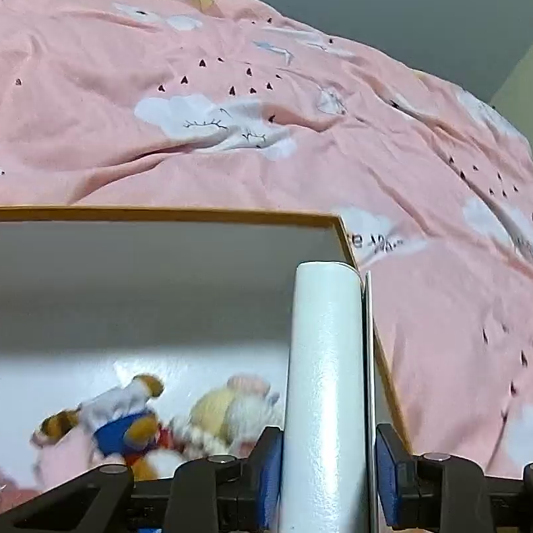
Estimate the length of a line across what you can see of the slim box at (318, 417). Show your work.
True size ~ 2.5 cm
Edges: (285, 417), (371, 417)
Size in pixels = 371 - 285 = 86 px
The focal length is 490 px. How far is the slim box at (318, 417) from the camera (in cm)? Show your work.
Distance from the camera = focal length * true size / size in pixels = 490 * 2.5 / 86 = 14.2 cm
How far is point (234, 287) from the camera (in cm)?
35.5
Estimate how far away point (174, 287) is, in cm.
33.2
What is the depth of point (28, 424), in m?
0.257
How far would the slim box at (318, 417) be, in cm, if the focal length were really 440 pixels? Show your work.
Distance from the camera = focal length * true size / size in pixels = 440 * 2.5 / 86 = 12.8 cm
